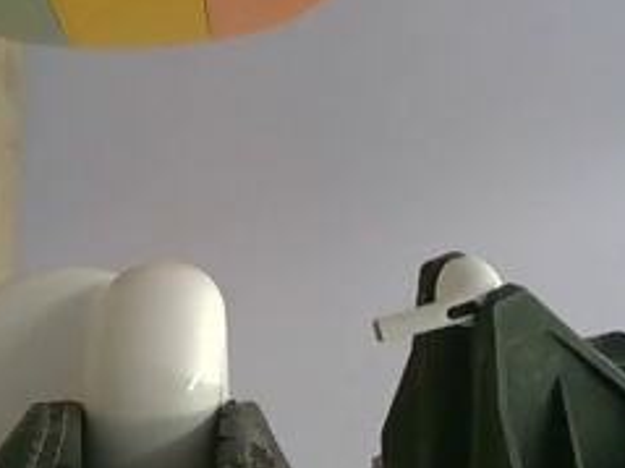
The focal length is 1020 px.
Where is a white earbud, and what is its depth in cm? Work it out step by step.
Location: (469, 281)
Edge pixels: (394, 342), (489, 264)
Apparent span = √((489 - 394)² + (342 - 264)²) = 123 px
Physical span ≈ 3.0 cm
Depth = focal length × physical span / apparent span = 1020 × 3.0 / 123 = 24.9 cm
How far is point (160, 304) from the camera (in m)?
0.146
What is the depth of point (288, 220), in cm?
85.6
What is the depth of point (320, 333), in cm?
84.1
